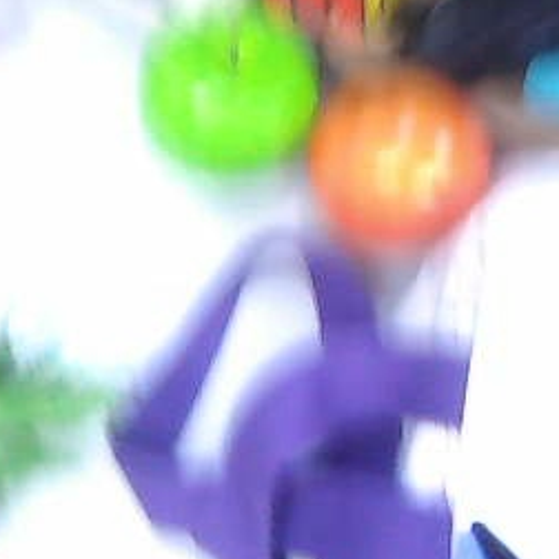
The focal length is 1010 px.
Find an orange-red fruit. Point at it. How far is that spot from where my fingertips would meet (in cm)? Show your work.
Where the fingertips would meet: pixel (69, 540), depth ≈ 9.6 cm
Orange-red fruit: pixel (400, 158), depth ≈ 40.5 cm
Ahead = object depth - fingertip depth = 40.5 - 9.6 = 30.9 cm
Right of the fingertips ≈ 10.4 cm
Down from the fingertips ≈ -3.3 cm
Straight-line distance = √(ahead² + right² + down²) = √(30.9² + 10.4² + (-3.3)²) = 32.8 cm
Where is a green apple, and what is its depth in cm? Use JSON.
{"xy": [231, 87], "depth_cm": 41.5}
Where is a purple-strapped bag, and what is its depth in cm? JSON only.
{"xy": [320, 473], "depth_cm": 35.0}
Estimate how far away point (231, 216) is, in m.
0.458
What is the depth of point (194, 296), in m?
0.436
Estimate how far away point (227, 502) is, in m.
0.354
